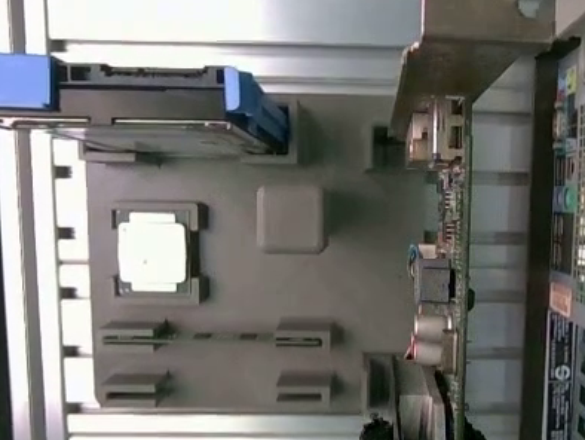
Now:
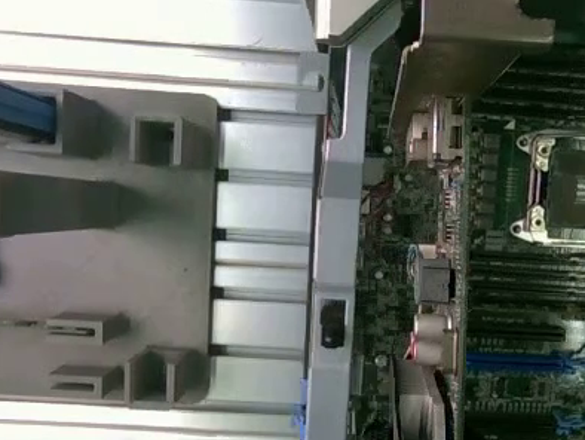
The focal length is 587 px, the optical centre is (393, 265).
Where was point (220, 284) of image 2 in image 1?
hidden
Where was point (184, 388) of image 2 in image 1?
hidden
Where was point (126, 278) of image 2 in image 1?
[339, 286]
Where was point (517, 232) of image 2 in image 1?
out of view
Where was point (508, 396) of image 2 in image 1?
out of view
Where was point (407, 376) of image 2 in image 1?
on the gripper
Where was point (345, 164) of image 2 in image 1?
out of view
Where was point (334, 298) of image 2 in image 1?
out of view
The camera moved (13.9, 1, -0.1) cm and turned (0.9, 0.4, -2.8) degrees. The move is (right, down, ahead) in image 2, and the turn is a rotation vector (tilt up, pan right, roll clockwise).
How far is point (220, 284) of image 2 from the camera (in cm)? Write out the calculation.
Same point in image 1: hidden, so can't triangulate
Estimated depth ≈ 39.7 cm
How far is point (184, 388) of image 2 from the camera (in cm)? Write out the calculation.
Same point in image 1: hidden, so can't triangulate
Estimated depth ≈ 38.3 cm
